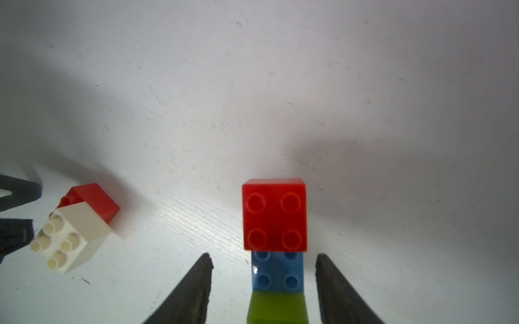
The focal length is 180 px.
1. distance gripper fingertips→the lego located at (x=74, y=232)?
About 131 mm.
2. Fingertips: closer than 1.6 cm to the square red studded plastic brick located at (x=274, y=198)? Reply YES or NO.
NO.
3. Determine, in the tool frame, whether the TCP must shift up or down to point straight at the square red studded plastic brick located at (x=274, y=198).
Up.
